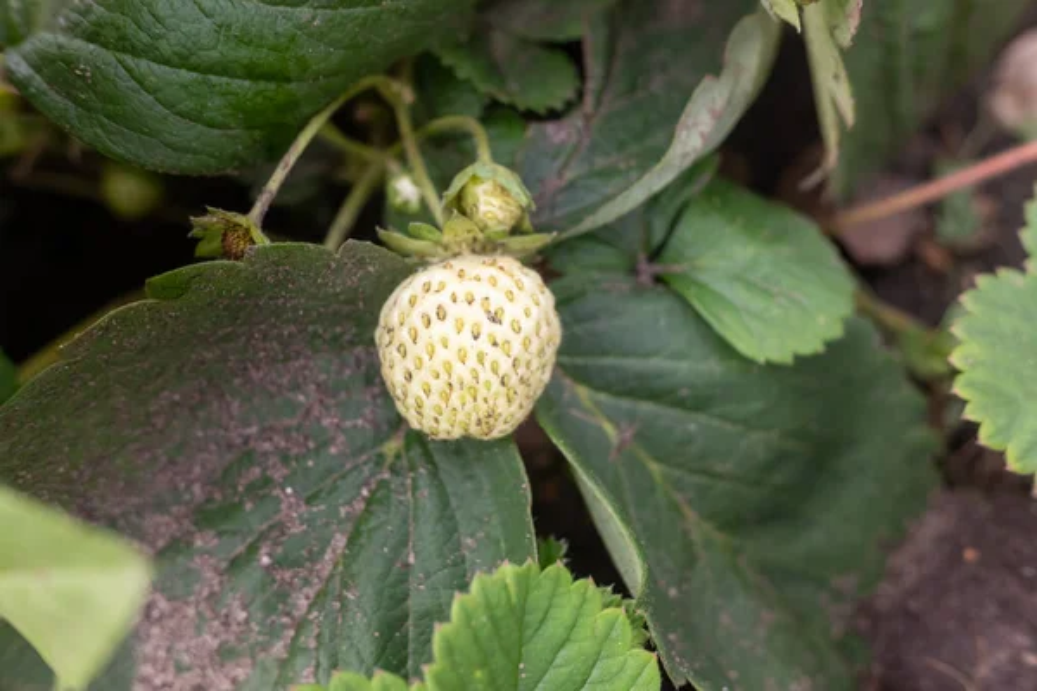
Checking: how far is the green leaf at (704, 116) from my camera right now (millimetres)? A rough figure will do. 227 mm
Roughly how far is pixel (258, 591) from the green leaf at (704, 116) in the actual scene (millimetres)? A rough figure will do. 97 mm
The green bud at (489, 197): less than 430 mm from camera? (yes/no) Yes
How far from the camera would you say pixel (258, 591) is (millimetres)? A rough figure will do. 220 mm
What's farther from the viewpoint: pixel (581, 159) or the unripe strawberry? Pixel (581, 159)
